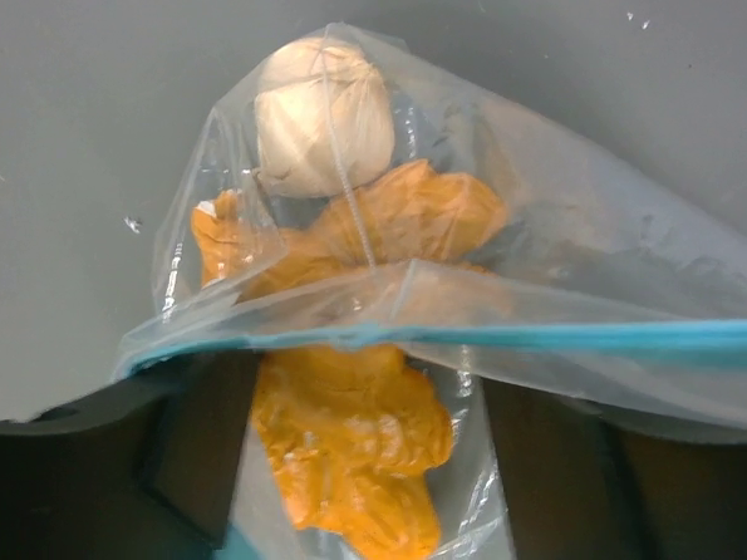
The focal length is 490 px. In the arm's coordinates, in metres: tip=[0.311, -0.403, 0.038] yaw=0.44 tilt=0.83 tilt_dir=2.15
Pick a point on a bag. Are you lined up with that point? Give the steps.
Bag: pixel (362, 186)
Where the gripper would land if lowered straight down: (376, 312)
Offset right in the image ≈ -0.003 m
Offset up in the image ≈ 0.042 m
Image right, in the arm's axes = (cos(yaw), sin(yaw)) = (cos(0.44), sin(0.44)) = (0.905, 0.426)
Image up, in the arm's axes = (-sin(yaw), cos(yaw)) = (-0.426, 0.905)
Move = offset right × image right + offset up × image up = -0.003 × (0.905, 0.426) + 0.042 × (-0.426, 0.905) = (-0.021, 0.037) m
Goal = tip + move = (0.311, -0.403) + (-0.021, 0.037) = (0.290, -0.366) m
Length of the move = √((-0.021)² + 0.037²) = 0.043 m
Lined up (within 0.02 m)? 0.043 ≥ 0.02, so no
